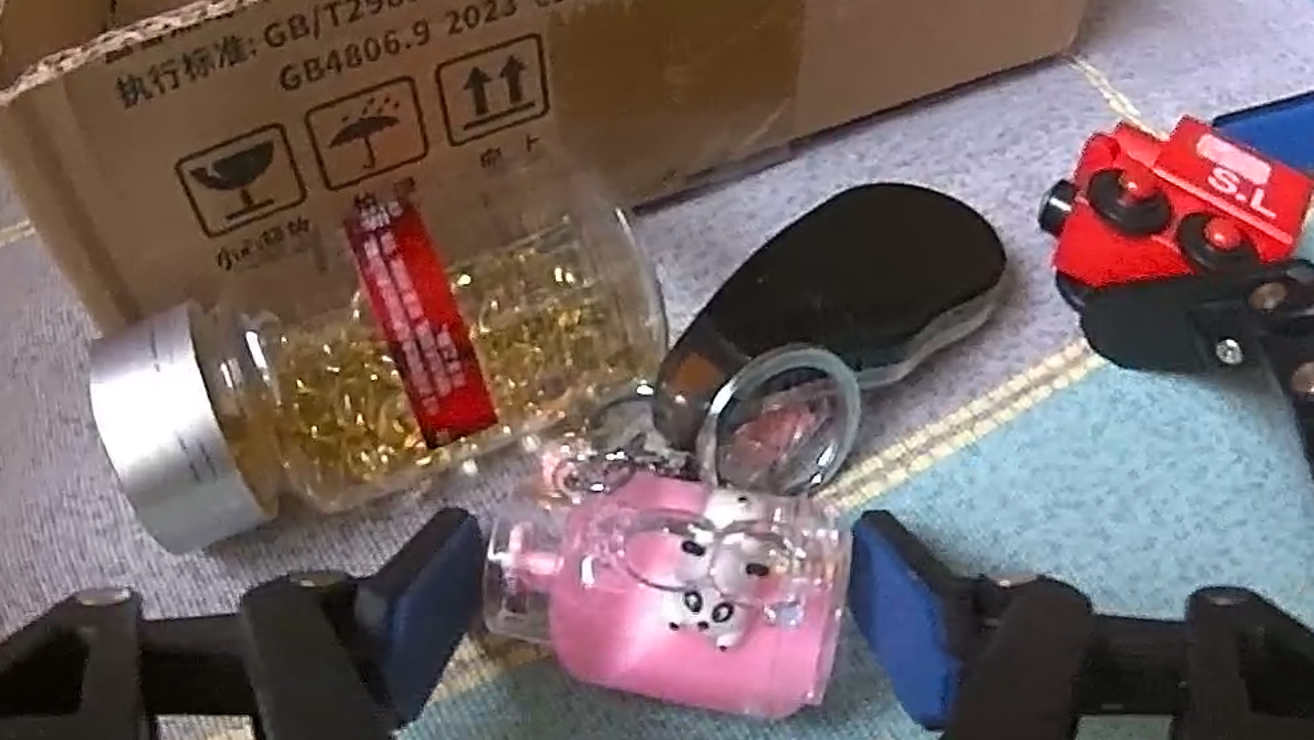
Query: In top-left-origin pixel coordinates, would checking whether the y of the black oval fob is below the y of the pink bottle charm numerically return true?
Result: yes
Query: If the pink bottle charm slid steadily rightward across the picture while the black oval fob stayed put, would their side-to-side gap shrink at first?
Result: yes
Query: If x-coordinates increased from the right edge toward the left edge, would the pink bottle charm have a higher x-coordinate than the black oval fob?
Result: yes
